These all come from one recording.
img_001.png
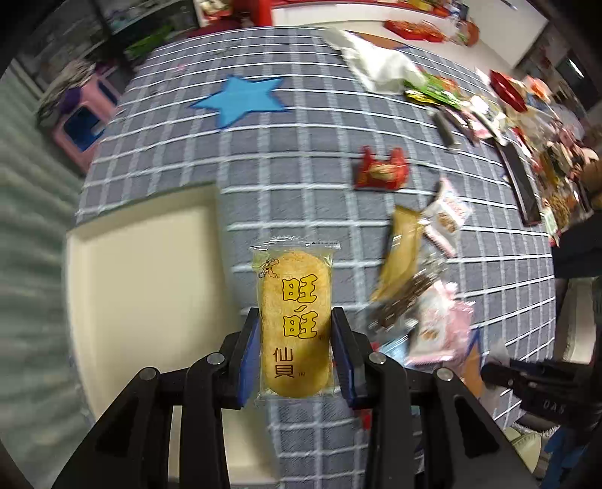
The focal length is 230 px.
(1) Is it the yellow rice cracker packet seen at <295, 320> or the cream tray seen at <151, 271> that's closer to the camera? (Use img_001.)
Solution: The yellow rice cracker packet
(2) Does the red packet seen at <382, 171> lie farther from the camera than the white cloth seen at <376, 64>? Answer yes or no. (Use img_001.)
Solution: No
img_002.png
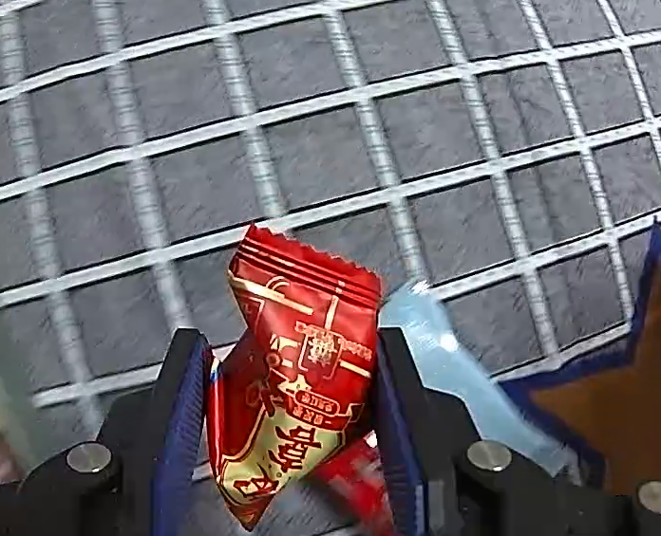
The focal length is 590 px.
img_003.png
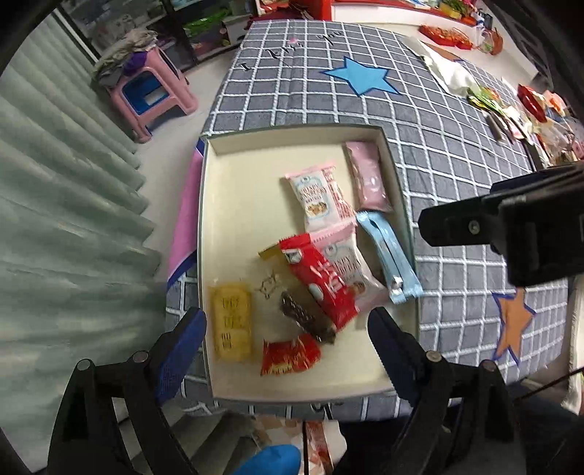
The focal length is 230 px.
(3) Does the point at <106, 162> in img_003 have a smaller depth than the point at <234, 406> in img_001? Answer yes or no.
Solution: No
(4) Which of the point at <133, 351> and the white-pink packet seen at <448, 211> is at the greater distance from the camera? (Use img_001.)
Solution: The white-pink packet seen at <448, 211>
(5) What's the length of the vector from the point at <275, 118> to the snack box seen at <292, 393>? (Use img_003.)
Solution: 327 mm
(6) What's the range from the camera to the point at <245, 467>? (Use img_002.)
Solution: 107 mm
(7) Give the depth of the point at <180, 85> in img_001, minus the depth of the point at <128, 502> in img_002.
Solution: 171 mm
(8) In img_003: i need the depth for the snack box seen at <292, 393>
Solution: 197 mm
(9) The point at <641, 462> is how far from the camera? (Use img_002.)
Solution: 216 mm
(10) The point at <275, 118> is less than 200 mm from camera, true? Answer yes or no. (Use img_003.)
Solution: No
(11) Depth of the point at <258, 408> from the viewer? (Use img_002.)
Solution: 106 mm
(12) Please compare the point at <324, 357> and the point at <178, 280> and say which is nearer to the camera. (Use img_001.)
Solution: The point at <324, 357>
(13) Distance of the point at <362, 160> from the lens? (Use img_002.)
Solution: 207 mm
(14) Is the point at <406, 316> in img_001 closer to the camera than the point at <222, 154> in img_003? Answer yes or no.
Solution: Yes
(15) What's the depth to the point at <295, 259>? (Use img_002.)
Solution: 114 mm
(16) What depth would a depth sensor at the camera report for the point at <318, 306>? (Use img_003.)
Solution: 211 mm
